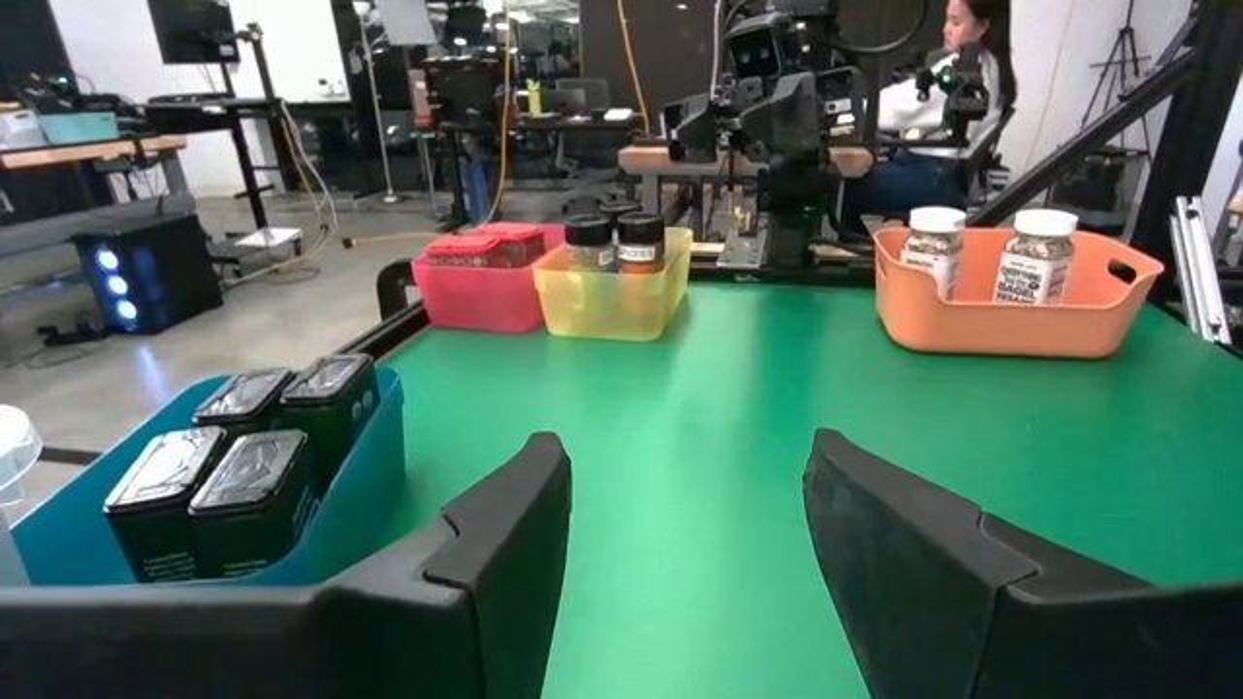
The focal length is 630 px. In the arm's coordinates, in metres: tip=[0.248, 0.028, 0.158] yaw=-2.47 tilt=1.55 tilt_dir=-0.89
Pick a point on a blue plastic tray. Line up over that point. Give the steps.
Blue plastic tray: at (67, 544)
Where the gripper would land: below the image
Error right in the image ≈ -0.273 m
Error up in the image ≈ 0.139 m
Image right, in the arm's axes = (cos(yaw), sin(yaw)) = (cos(-2.47), sin(-2.47)) = (-0.783, -0.622)
Image up, in the arm's axes = (-sin(yaw), cos(yaw)) = (0.622, -0.783)
Move = error right · image right + error up · image up = -0.273 · (-0.783, -0.622) + 0.139 · (0.622, -0.783) = (0.300, 0.061) m
Target = tip + move = (0.248, 0.028) + (0.300, 0.061) = (0.548, 0.089) m
Length of the move = √(0.300² + 0.061²) = 0.306 m
Lined up already (within 0.02 m)? 0.306 ≥ 0.02, so no
